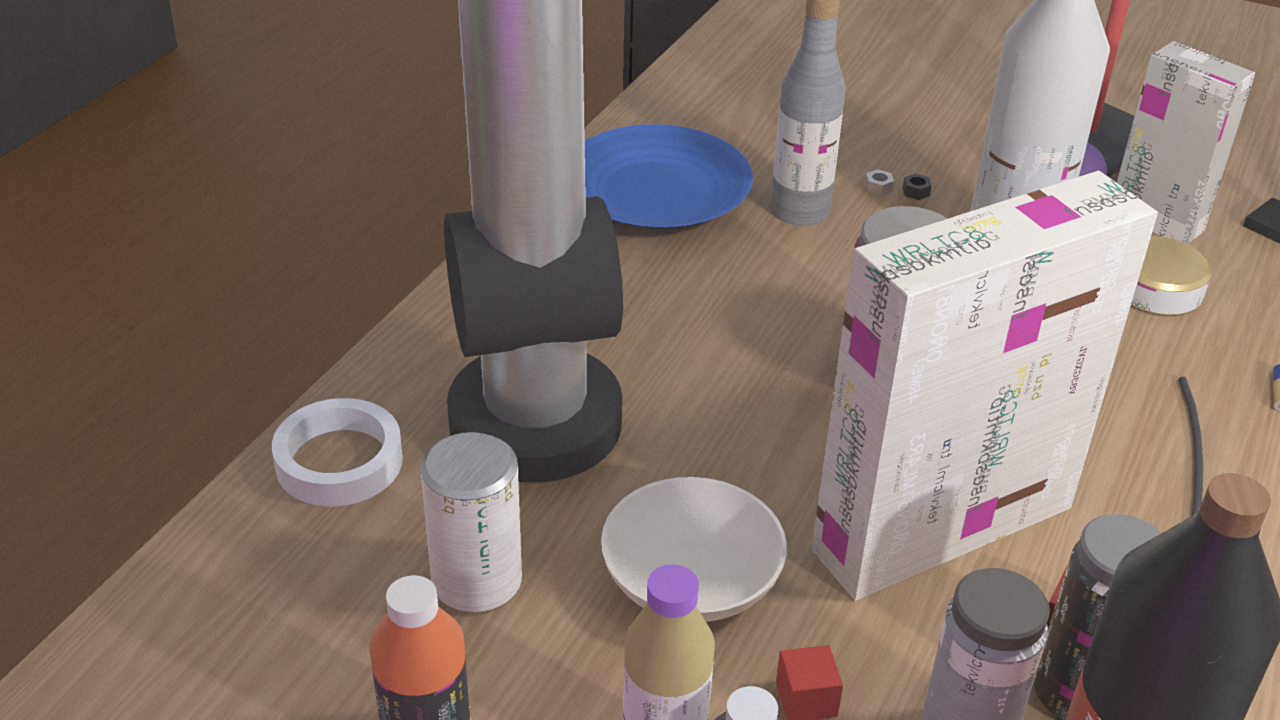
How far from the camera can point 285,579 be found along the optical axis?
1094 millimetres

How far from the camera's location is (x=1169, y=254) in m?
1.381

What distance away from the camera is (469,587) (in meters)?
1.052

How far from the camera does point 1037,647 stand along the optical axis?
0.903 m

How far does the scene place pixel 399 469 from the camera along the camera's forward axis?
3.886 feet

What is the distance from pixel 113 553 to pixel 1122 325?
1.464m

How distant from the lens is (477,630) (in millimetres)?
1061

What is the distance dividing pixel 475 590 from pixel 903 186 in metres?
0.690

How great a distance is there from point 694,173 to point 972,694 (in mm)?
740

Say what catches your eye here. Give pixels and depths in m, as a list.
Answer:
- box (1183, 136): 1.399 m
- nut (879, 182): 1.504 m

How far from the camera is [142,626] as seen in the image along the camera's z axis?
1057mm

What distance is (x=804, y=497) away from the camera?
3.848 ft

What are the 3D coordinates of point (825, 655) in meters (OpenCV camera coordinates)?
(0.125, 0.200, 1.007)

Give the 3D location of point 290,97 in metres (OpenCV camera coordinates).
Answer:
(-0.698, -0.525, 2.980)

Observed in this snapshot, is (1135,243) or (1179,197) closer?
(1135,243)

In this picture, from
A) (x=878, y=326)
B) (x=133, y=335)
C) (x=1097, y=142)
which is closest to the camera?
(x=878, y=326)

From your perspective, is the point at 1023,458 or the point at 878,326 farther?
the point at 1023,458

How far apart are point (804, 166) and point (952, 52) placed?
42.8 cm
